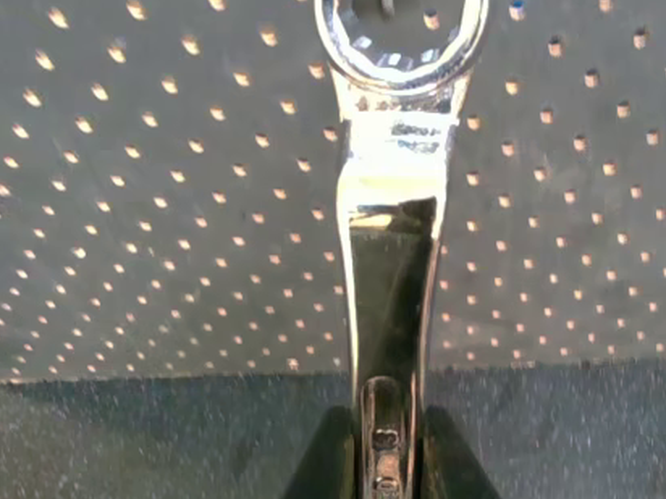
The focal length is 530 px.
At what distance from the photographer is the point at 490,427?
0.28 metres

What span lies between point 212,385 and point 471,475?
27.8cm

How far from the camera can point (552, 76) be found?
16.8 centimetres

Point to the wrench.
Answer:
[390,199]

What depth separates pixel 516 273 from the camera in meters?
0.24

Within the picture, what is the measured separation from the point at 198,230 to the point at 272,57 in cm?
9.3

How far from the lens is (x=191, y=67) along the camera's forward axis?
0.18 meters

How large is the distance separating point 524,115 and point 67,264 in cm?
21.9

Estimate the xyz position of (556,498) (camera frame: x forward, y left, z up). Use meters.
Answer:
(0.251, -0.111, -0.124)

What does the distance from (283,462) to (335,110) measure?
198 millimetres

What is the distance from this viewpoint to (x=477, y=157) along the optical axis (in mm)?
195

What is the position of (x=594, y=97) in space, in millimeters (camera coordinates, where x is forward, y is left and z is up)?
(172, -89, 52)

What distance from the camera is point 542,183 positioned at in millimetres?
200

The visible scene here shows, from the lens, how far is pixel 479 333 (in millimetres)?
276

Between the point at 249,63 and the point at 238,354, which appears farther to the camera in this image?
the point at 238,354

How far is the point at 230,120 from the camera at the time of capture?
0.19 meters

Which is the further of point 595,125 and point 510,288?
point 510,288
